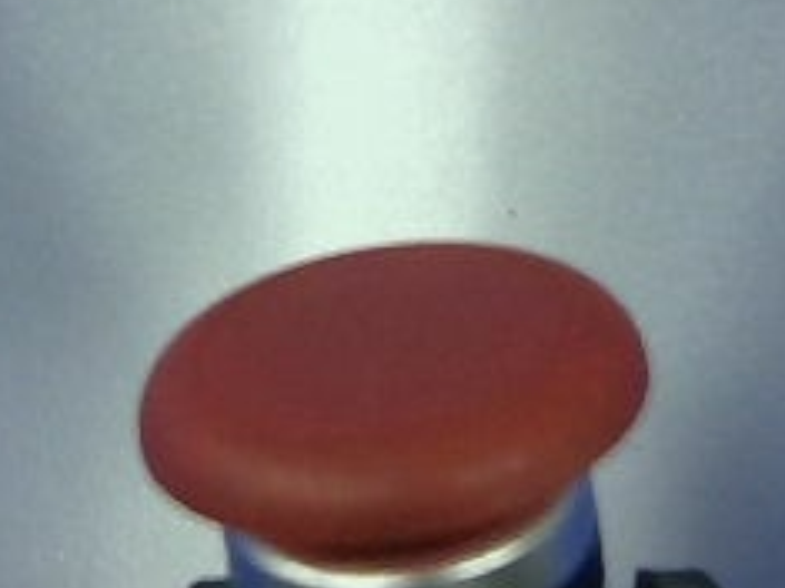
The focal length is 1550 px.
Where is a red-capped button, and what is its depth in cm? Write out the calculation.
Location: (385, 405)
Edges: (145, 405), (639, 405)
Apparent size = 639 − 145 = 494 px
True size ≈ 4.2 cm
Distance from the camera = focal length × true size / apparent size = 1550 × 4.2 / 494 = 13.2 cm
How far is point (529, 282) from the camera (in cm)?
14.3
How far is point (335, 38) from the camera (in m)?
0.19
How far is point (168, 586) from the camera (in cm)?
21.7
